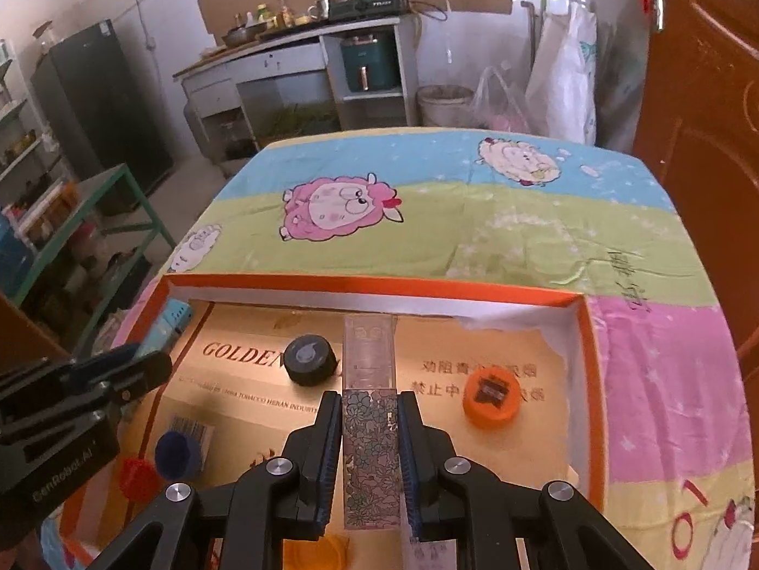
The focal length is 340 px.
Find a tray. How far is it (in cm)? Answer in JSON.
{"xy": [378, 285], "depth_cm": 19.4}
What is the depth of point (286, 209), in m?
0.311
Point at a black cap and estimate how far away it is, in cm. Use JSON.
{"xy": [310, 359], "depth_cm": 18.7}
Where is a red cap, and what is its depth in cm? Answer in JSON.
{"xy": [137, 478], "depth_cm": 15.1}
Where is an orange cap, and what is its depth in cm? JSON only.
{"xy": [491, 396], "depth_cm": 15.4}
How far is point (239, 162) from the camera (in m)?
1.736
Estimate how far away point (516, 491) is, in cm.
6.8
